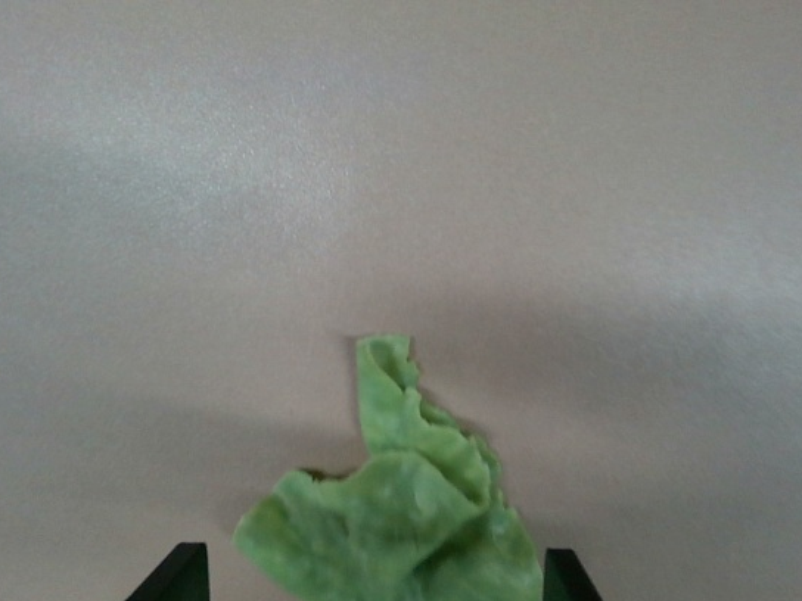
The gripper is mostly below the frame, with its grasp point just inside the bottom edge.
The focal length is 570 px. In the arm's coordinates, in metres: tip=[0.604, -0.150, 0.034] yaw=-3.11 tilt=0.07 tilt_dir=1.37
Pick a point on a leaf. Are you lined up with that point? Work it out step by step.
Leaf: pixel (409, 567)
Spot straight below the gripper: (381, 545)
Error right in the picture ≈ 0.009 m
Error up in the picture ≈ -0.008 m
Picture right, in the arm's axes = (cos(yaw), sin(yaw)) = (cos(-3.11), sin(-3.11)) = (-1.000, -0.032)
Picture up, in the arm's axes = (-sin(yaw), cos(yaw)) = (0.032, -1.000)
Move = error right × picture right + error up × picture up = 0.009 × (-1.000, -0.032) + (-0.008) × (0.032, -1.000) = (-0.009, 0.008) m
Target = tip + move = (0.604, -0.150) + (-0.009, 0.008) = (0.595, -0.142) m
Length of the move = √((-0.009)² + 0.008²) = 0.012 m
Lined up (within 0.02 m)? 0.012 < 0.02, so yes
